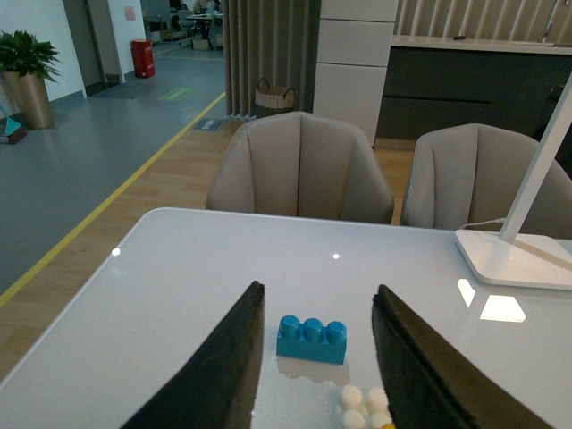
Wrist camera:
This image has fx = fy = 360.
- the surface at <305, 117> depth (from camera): 0.902 m
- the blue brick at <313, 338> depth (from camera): 0.469 m
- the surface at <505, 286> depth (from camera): 0.656 m
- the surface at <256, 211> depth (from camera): 0.982 m
